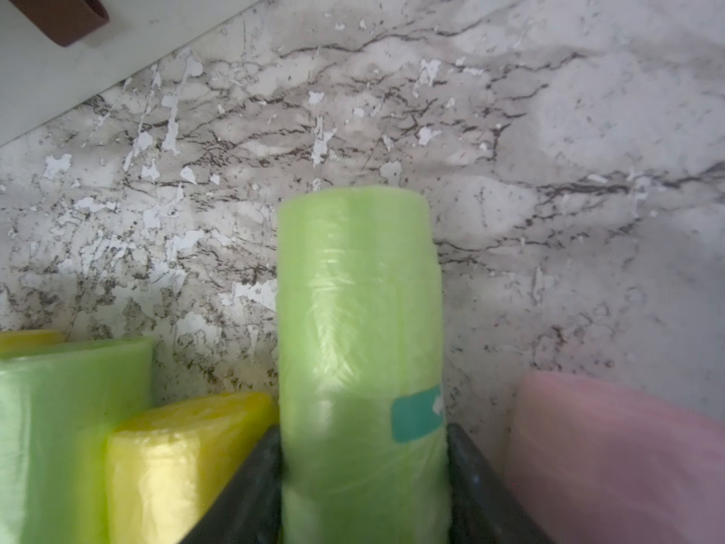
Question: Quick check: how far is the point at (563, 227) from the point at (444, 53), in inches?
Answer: 3.2 in.

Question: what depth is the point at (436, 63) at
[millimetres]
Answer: 125 mm.

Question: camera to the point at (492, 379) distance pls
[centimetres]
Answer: 11.2 cm.

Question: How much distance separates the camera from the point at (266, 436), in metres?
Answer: 0.085 m.

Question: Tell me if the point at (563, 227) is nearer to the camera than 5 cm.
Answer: No.

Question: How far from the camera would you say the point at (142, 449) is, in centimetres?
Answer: 8.4 cm.

